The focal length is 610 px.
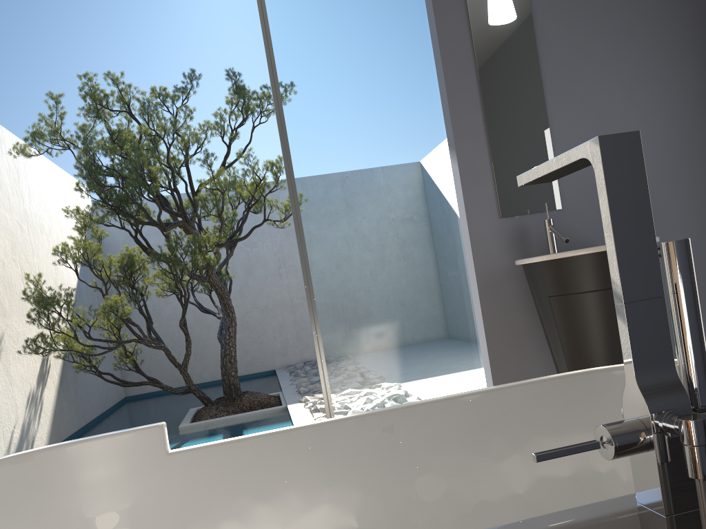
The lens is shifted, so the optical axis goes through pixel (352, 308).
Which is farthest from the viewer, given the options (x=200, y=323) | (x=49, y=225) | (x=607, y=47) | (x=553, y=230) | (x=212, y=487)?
(x=200, y=323)

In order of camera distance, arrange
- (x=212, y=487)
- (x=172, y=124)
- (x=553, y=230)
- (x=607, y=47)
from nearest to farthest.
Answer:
(x=212, y=487), (x=553, y=230), (x=607, y=47), (x=172, y=124)

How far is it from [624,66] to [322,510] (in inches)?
121

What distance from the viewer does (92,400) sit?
7042 millimetres

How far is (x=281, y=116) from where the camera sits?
319 cm

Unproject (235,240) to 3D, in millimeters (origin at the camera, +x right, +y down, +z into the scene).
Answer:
(-1041, -609, 5402)

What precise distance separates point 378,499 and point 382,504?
0.02 metres

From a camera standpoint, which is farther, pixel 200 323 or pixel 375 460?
pixel 200 323

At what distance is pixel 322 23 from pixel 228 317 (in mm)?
3404

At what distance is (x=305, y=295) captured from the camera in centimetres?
909

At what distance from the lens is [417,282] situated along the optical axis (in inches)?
131

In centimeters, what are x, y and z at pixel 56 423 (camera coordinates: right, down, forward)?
(-279, 108, 574)

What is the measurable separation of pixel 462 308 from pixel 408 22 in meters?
1.58

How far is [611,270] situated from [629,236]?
43 mm

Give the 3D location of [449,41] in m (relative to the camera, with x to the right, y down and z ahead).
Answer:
(0.51, -1.41, 3.22)

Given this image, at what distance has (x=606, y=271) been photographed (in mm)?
2632

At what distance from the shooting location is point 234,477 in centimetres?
151

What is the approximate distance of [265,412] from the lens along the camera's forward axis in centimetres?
571

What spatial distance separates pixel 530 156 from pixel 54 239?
537cm

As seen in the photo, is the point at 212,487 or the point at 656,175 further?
the point at 656,175

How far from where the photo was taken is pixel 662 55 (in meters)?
3.42

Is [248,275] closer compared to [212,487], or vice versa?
[212,487]

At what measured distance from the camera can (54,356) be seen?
5.65 metres
